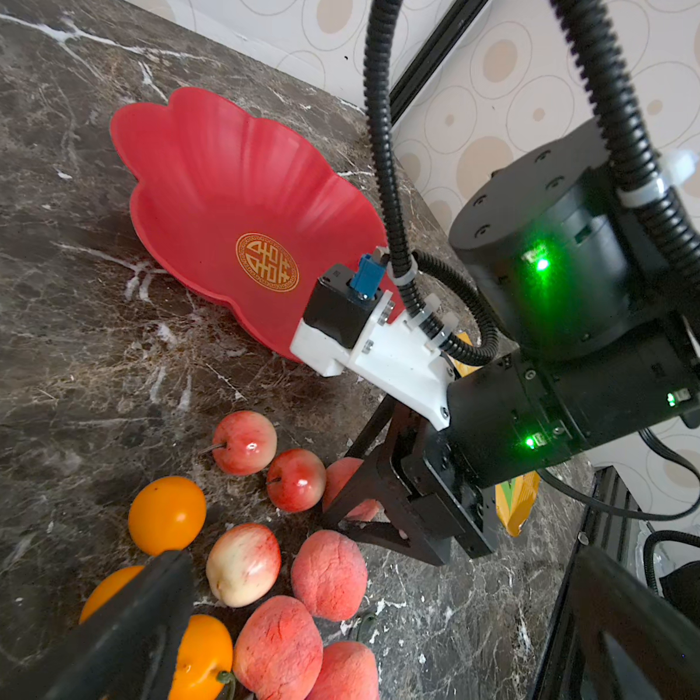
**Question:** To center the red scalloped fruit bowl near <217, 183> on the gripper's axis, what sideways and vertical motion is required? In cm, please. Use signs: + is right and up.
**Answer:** (-14.1, 5.4)

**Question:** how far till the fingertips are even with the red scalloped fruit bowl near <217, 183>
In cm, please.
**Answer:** 30.5

